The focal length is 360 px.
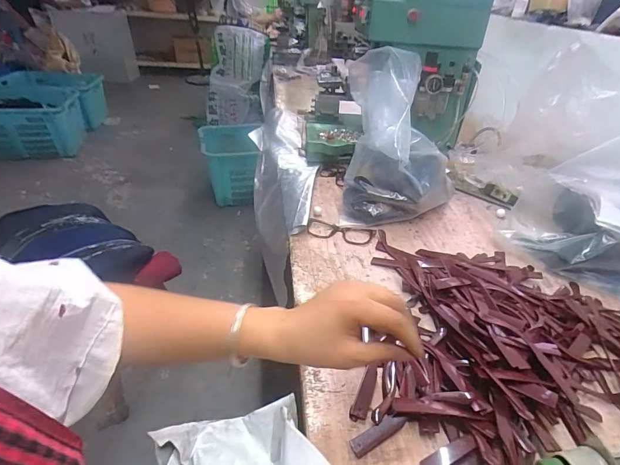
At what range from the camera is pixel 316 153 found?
1.124 metres

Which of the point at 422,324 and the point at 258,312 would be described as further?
the point at 422,324

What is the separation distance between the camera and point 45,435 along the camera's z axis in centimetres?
23.1

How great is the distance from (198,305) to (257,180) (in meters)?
1.213

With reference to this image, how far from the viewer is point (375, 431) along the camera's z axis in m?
0.424

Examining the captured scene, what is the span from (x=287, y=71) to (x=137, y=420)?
1959 millimetres

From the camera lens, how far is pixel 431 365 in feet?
1.604

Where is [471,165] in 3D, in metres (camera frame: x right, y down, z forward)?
(0.489, -0.202, 1.043)

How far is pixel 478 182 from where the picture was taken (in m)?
1.003

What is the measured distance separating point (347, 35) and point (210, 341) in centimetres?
111.8

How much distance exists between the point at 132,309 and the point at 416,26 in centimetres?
97.5

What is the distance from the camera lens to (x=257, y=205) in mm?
1463

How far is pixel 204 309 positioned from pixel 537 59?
4.157 feet

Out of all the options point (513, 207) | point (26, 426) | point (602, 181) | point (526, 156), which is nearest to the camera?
point (26, 426)

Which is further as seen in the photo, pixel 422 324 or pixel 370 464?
pixel 422 324

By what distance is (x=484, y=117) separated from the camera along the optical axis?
4.295 feet

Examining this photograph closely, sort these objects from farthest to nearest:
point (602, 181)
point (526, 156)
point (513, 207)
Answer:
point (526, 156) → point (513, 207) → point (602, 181)

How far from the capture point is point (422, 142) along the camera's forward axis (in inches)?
32.76

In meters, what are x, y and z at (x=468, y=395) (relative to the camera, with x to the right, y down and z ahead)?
(0.199, 0.205, 0.434)

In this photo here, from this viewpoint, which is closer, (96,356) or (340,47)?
(96,356)

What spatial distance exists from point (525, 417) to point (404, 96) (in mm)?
654

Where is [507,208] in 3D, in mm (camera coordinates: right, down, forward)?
(523, -64, 906)

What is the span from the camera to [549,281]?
685mm
